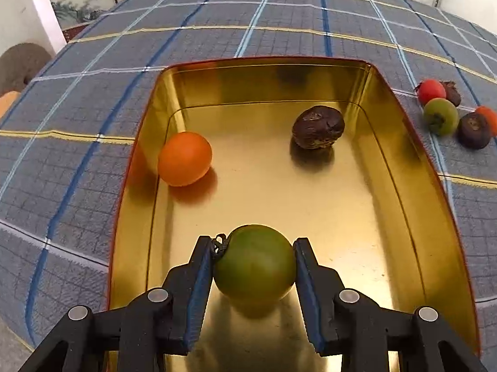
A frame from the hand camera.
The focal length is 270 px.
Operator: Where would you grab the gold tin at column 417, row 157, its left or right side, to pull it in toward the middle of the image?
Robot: Left.
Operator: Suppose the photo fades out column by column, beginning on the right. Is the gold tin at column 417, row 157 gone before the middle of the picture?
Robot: Yes.
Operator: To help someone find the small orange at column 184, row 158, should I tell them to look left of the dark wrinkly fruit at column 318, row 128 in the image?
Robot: Yes.
